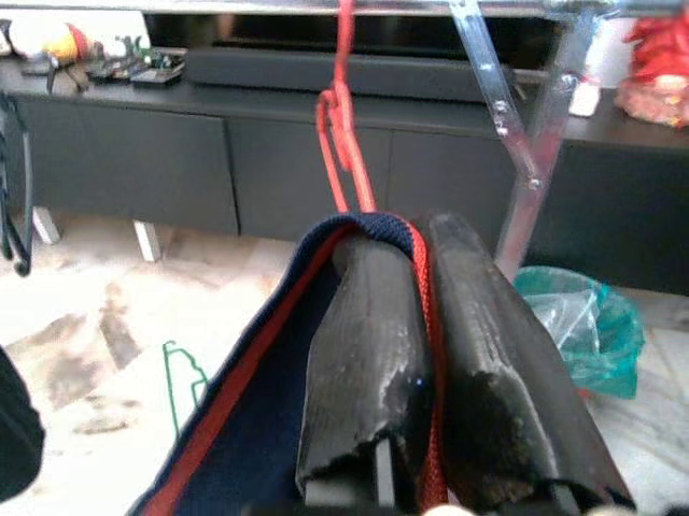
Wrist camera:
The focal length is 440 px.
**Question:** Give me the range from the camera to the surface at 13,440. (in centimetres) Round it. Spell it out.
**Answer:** sixty-six centimetres

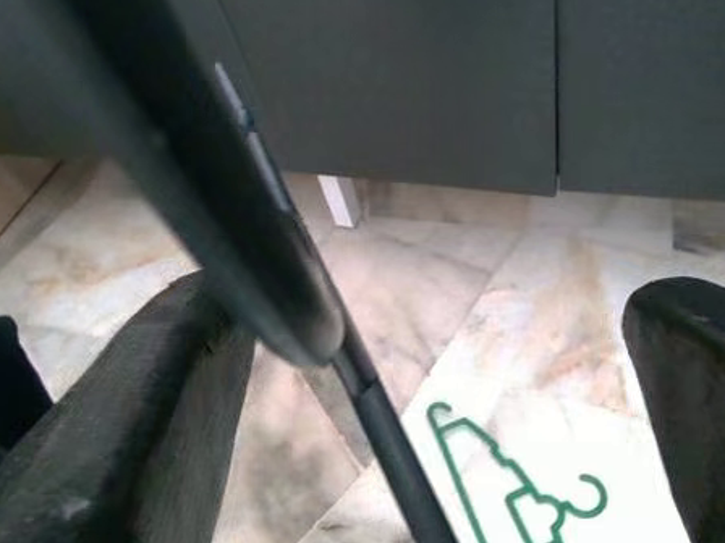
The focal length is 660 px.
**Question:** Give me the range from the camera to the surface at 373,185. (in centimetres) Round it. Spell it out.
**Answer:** one hundred fifteen centimetres

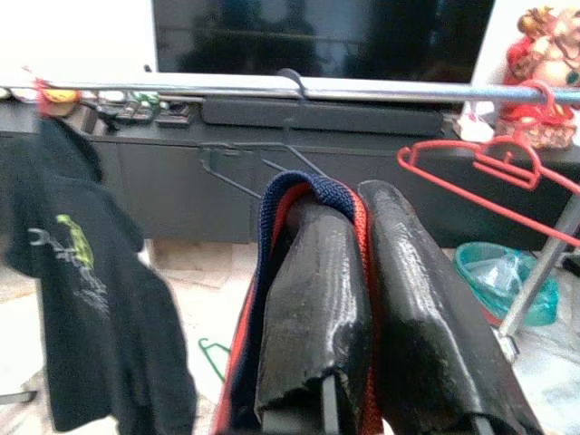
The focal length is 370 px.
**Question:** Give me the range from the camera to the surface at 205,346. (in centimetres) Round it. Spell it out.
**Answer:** one hundred five centimetres

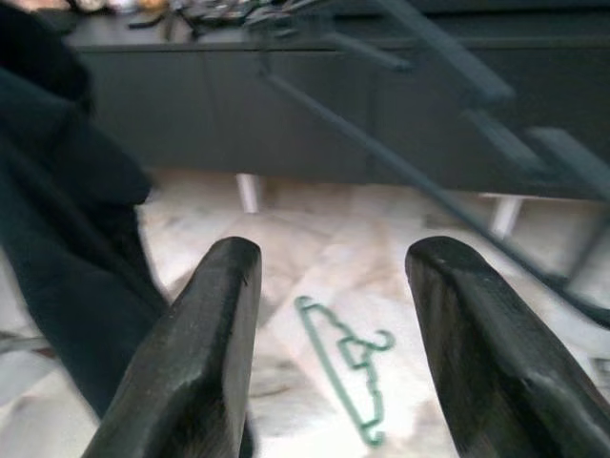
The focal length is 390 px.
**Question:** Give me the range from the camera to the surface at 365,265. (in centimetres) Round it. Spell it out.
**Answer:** one hundred two centimetres

